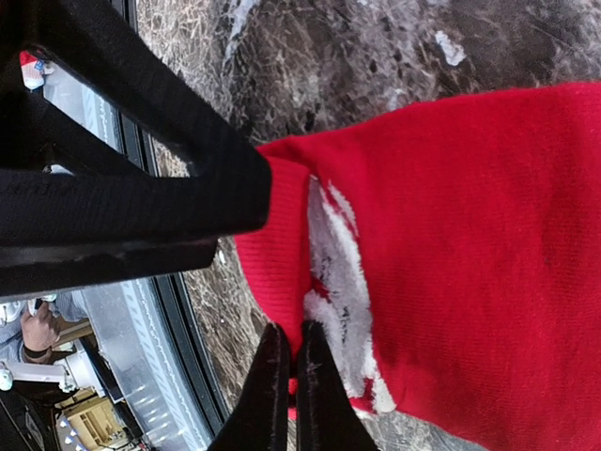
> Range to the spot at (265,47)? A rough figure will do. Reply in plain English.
Looking through the camera, the spot at (265,47) is about 3 inches away.
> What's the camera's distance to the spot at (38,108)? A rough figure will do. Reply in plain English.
The range from the camera to the spot at (38,108) is 3 inches.
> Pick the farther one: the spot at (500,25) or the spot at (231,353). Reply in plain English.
Between the spot at (500,25) and the spot at (231,353), the one lying at greater depth is the spot at (231,353).
